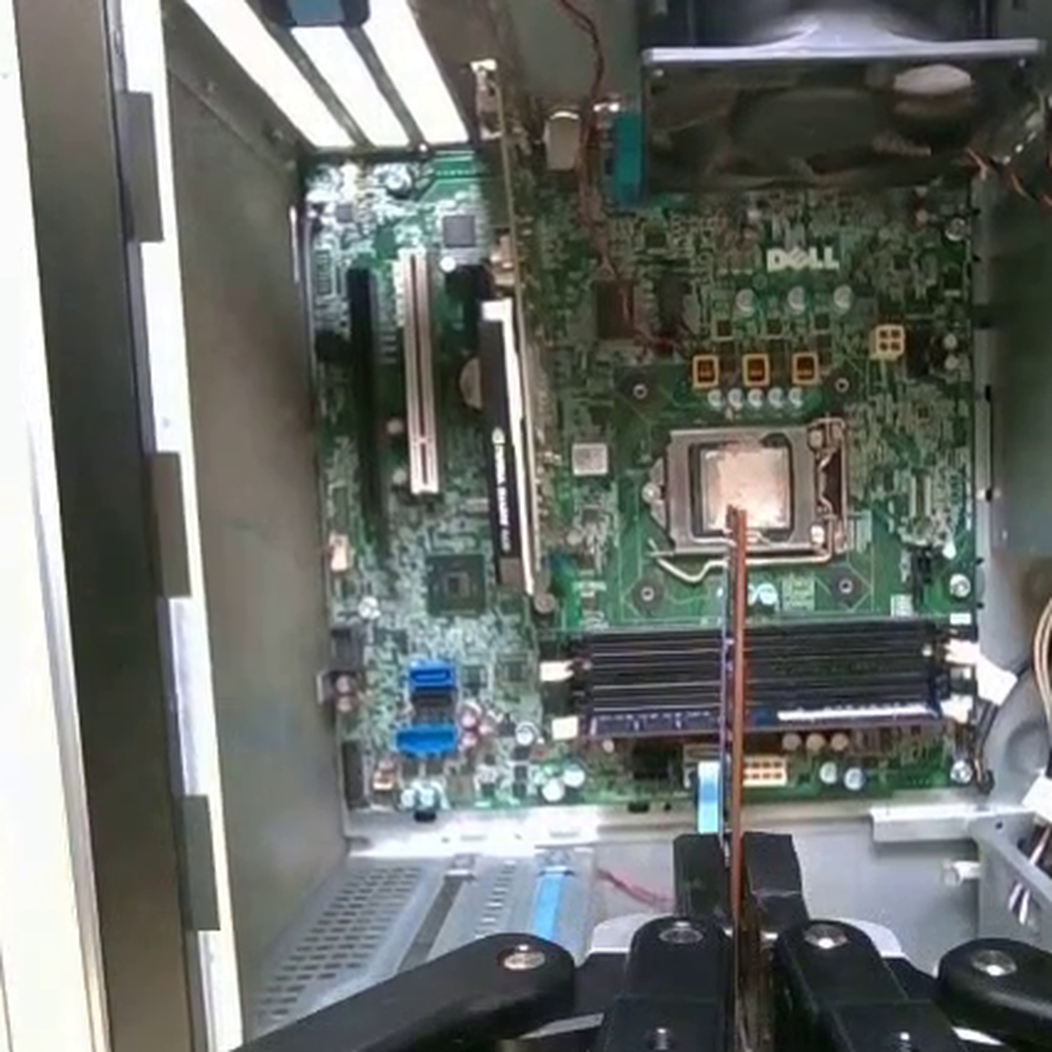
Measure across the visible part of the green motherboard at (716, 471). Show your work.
Actual size ≈ 24.4 cm
Endpoints: (323, 479), (971, 466)
Size in pixels = √((971 - 323)² + (479 - 466)²) = 648 px
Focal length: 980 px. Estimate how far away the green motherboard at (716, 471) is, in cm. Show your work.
Depth = focal length · actual size / size in pixels = 980 · 24.4 / 648 = 36.9 cm
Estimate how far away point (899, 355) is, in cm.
35.8
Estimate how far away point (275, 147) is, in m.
0.338
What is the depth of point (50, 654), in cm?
37.9
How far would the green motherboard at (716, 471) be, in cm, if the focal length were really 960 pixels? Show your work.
Depth = focal length · actual size / size in pixels = 960 · 24.4 / 648 = 36.1 cm
